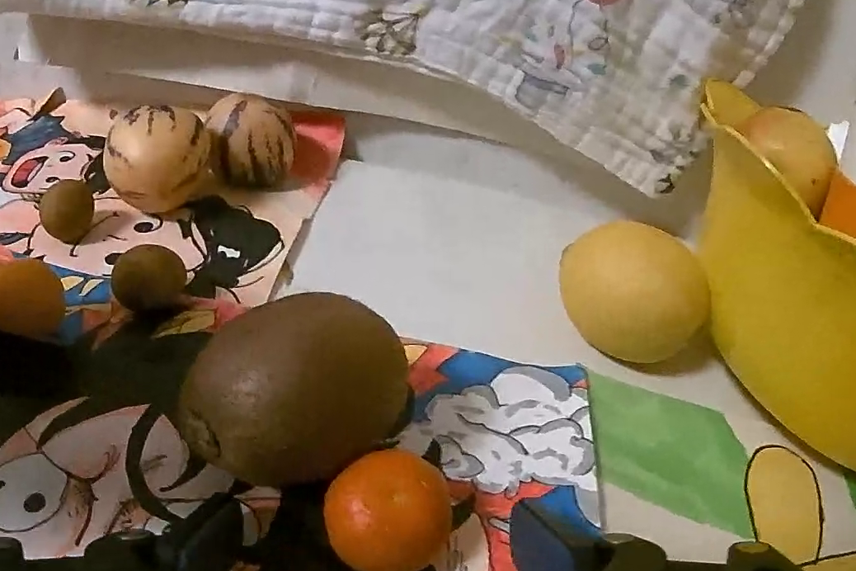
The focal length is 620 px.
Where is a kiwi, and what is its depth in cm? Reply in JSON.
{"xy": [298, 388], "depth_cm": 14.8}
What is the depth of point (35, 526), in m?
0.153
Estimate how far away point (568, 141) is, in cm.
28.9
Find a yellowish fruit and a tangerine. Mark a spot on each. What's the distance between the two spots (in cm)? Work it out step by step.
Yellowish fruit: at (791, 153), depth ≈ 20.6 cm
Tangerine: at (388, 513), depth ≈ 14.9 cm
Gap across the image ≈ 21.2 cm
Depth gap = 20.6 − 14.9 = 5.7 cm
Distance = √(gap across the image² + depth gap²) = √(21.2² + 5.7²) = 22.0 cm
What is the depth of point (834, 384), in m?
0.176
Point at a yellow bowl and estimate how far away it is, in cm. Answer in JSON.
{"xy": [816, 355], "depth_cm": 17.7}
